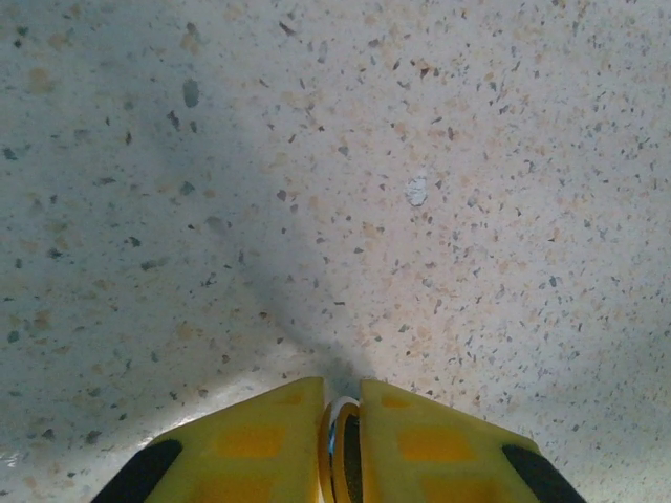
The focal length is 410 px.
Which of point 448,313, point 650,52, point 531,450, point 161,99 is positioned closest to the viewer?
point 531,450

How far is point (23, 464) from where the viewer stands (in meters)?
0.084

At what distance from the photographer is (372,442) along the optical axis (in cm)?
6.5

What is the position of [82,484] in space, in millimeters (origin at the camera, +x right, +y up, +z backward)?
(-56, -52, -90)

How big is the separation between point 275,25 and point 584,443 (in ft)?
0.679

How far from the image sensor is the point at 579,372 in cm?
16.9

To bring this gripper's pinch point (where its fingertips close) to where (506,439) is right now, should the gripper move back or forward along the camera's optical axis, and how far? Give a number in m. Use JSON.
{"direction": "back", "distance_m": 0.028}

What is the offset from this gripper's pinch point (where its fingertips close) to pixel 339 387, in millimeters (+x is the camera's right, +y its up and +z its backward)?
(0, -5, -23)

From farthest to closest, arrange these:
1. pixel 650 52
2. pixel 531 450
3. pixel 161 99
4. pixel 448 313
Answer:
pixel 650 52 → pixel 448 313 → pixel 161 99 → pixel 531 450

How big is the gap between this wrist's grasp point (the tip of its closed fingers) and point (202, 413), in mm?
35

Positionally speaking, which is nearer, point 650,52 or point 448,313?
point 448,313

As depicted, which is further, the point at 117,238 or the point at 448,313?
the point at 448,313

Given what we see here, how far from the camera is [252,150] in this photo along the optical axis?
94 millimetres

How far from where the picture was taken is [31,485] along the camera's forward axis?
0.086m

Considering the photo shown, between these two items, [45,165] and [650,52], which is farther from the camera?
[650,52]

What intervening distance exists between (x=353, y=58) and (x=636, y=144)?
128 millimetres

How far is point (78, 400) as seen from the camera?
8.7 cm

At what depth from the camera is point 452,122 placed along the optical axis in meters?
0.117

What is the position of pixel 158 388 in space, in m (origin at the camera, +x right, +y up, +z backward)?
(-0.041, -0.032, -0.094)

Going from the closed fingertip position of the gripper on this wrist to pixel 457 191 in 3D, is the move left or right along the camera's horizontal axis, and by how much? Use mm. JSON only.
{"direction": "right", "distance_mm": 35}

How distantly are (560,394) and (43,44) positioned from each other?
0.648ft

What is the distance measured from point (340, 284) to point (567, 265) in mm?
96

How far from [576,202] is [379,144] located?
87 millimetres

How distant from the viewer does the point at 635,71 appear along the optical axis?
0.493ft

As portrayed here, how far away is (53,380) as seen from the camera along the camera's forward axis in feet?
0.275

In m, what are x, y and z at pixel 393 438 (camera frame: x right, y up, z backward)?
(0.010, -0.031, -0.067)
